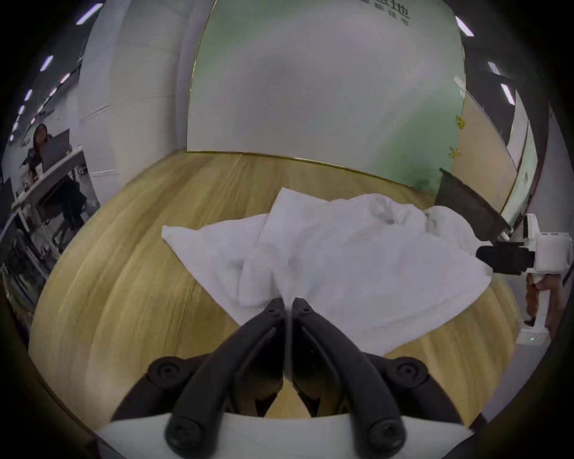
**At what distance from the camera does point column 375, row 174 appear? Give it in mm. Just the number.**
618

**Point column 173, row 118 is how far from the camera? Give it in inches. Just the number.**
14.1

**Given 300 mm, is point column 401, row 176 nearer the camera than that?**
nope

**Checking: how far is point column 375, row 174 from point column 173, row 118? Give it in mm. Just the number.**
757

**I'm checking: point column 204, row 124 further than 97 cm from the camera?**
nope

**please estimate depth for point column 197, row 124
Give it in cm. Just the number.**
40.7

